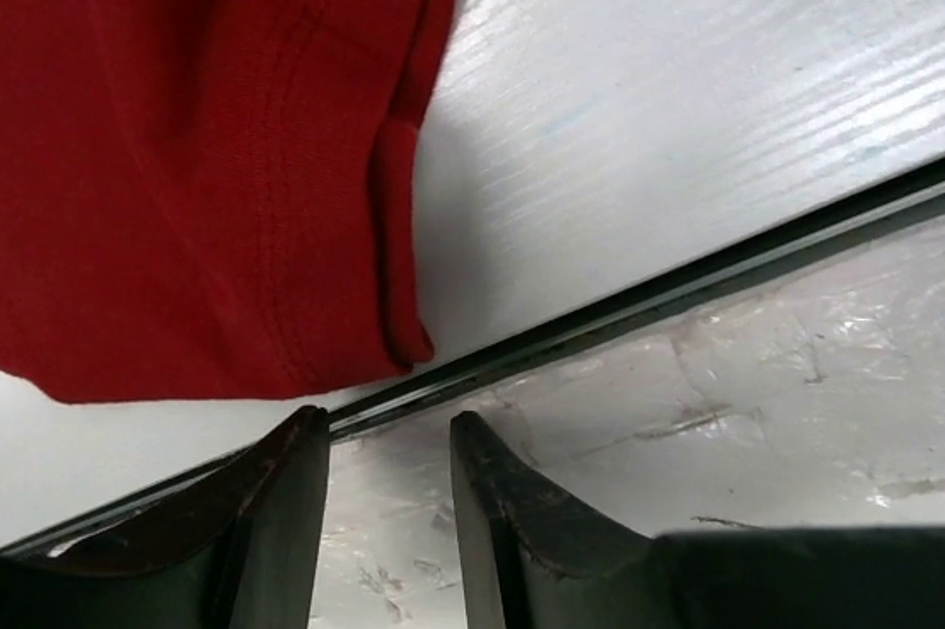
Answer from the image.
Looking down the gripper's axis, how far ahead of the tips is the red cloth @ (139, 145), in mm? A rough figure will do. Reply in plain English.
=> 32 mm along the approach axis.
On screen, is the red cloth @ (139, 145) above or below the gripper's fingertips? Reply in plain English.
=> In the picture, the red cloth @ (139, 145) is above the gripper's fingertips.
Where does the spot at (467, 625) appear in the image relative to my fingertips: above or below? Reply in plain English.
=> In the image, the spot at (467, 625) is below the fingertips.
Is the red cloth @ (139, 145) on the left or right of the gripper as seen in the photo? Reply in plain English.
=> From what I can see, left.
